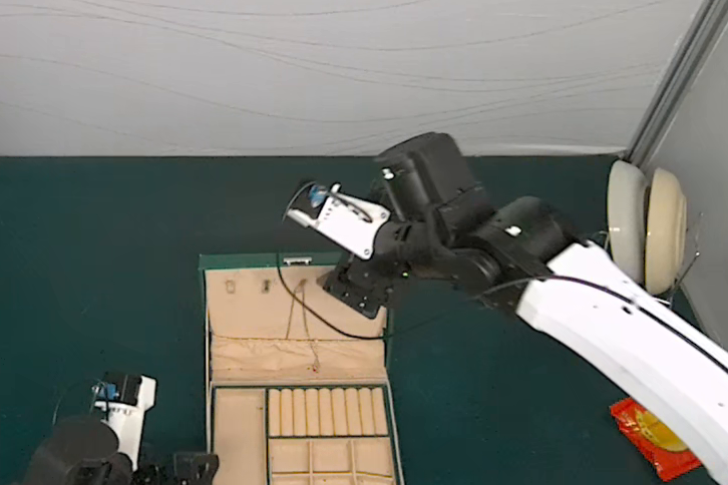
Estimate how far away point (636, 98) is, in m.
1.187
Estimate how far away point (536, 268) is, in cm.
52.5
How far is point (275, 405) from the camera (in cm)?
89.5
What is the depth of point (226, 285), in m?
0.872
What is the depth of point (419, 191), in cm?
60.1
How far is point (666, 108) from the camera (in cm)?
116.6
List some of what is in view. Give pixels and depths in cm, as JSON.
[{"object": "cream plate in rack", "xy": [666, 204], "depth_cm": 95.1}]
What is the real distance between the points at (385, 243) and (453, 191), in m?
0.101
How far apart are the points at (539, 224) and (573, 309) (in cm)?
7.2
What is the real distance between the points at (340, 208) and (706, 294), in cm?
76.0
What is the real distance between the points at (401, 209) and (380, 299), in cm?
12.2
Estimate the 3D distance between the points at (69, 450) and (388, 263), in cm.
31.7
